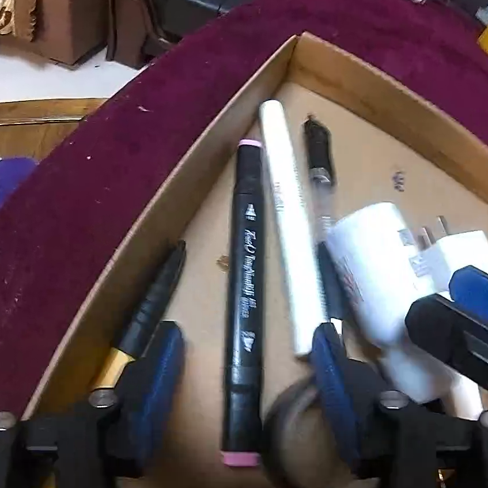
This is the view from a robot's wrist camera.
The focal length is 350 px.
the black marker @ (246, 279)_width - 0.013 metres
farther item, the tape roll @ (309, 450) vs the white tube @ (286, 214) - the white tube
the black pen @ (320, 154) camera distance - 0.190 metres
